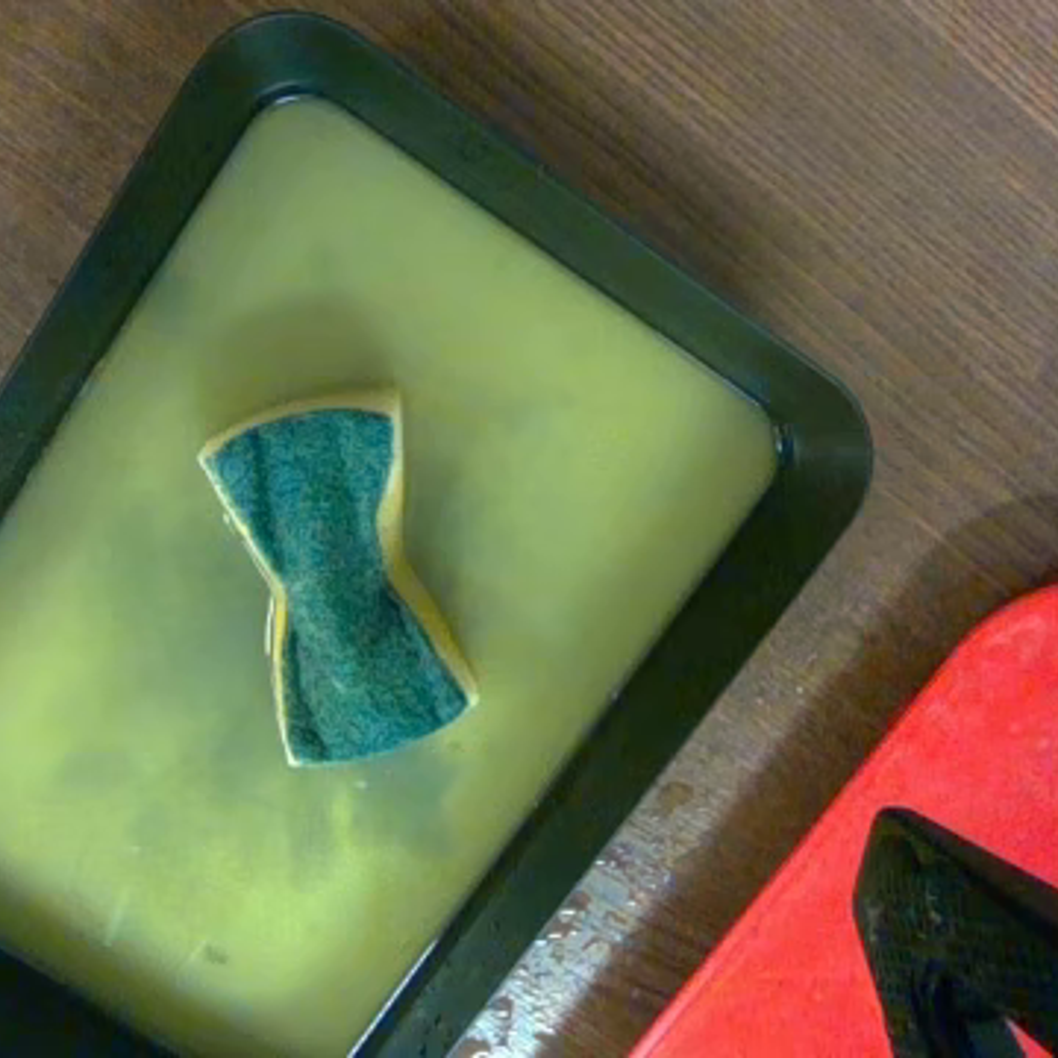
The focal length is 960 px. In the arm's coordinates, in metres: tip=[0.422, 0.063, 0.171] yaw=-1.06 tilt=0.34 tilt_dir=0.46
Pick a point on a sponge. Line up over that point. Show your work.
Sponge: pixel (371, 677)
Where the gripper would land: (385, 592)
Offset right in the image ≈ -0.003 m
Offset up in the image ≈ -0.022 m
Image right, in the arm's axes = (cos(yaw), sin(yaw)) = (cos(-1.06), sin(-1.06)) = (0.489, -0.872)
Image up, in the arm's axes = (-sin(yaw), cos(yaw)) = (0.872, 0.489)
Move = offset right × image right + offset up × image up = -0.003 × (0.489, -0.872) + (-0.022) × (0.872, 0.489) = (-0.021, -0.008) m
New position = tip + move = (0.422, 0.063) + (-0.021, -0.008) = (0.401, 0.055) m
Length of the move = √((-0.021)² + (-0.008)²) = 0.022 m
Already lined up (within 0.02 m)? 0.022 ≥ 0.02, so no
